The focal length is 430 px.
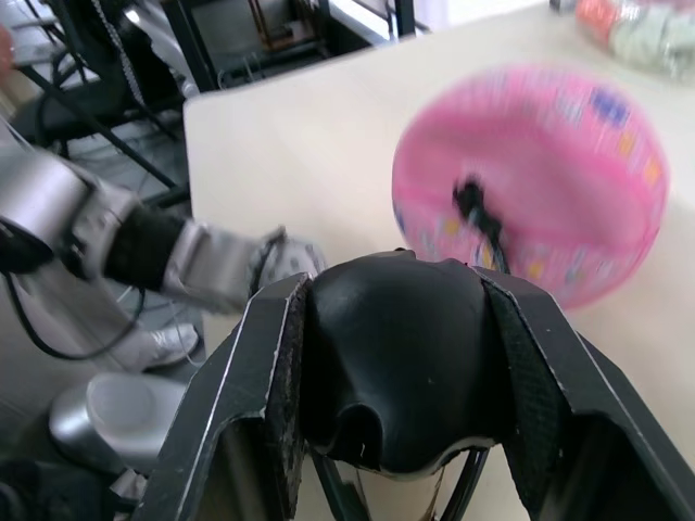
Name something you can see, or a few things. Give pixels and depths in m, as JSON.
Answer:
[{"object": "black T-handle", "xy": [397, 359], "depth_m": 0.069}]

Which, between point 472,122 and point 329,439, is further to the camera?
point 472,122

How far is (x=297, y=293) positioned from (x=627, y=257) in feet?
0.81

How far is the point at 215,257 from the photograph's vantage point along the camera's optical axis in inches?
12.20

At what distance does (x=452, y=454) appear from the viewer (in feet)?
0.23

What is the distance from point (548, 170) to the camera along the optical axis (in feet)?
0.78

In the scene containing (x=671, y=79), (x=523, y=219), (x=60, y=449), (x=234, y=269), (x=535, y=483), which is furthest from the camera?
(x=671, y=79)

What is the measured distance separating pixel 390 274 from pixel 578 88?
0.24 m

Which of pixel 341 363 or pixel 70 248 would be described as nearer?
pixel 341 363

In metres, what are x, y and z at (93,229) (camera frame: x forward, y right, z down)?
(0.288, -0.173, -0.019)

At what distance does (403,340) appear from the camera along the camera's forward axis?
0.07 meters

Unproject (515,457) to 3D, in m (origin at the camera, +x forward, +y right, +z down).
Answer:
(0.071, 0.028, 0.034)

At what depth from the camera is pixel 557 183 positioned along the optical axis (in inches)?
9.37

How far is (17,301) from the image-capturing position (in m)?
0.32

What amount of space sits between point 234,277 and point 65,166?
140mm

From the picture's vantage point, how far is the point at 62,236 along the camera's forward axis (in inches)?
11.16

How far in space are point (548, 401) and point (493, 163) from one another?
0.697ft

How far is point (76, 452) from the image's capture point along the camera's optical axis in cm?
40.1
